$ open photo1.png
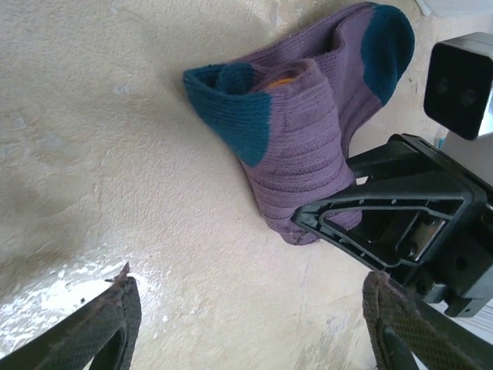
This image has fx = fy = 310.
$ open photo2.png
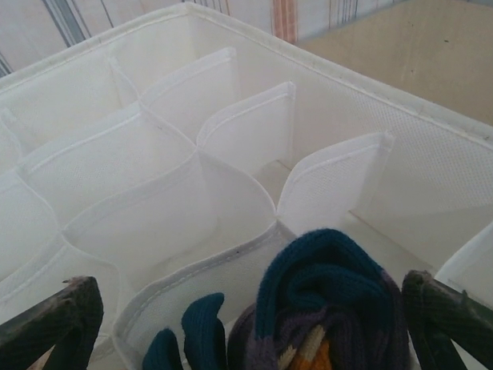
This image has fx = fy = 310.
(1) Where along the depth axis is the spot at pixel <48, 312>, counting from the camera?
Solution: 2.6 inches from the camera.
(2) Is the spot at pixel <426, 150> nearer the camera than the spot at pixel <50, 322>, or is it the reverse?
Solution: The spot at pixel <50, 322> is closer.
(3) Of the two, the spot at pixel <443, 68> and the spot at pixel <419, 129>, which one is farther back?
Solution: Looks like the spot at pixel <443, 68>.
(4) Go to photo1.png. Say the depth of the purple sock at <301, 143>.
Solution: The depth is 5.2 inches.
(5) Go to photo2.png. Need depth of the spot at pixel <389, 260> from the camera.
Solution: Roughly 8.1 inches from the viewpoint.
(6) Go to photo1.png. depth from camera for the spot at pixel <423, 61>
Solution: It's roughly 13.4 inches from the lens.
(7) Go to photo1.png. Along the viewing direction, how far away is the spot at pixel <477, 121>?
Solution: Estimated at 5.8 inches.
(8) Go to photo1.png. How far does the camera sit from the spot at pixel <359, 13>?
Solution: Approximately 6.9 inches.
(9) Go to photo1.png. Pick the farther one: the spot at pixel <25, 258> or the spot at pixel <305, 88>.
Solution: The spot at pixel <305, 88>.
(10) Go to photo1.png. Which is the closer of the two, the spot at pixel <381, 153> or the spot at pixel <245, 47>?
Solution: It looks like the spot at pixel <245, 47> is nearer.
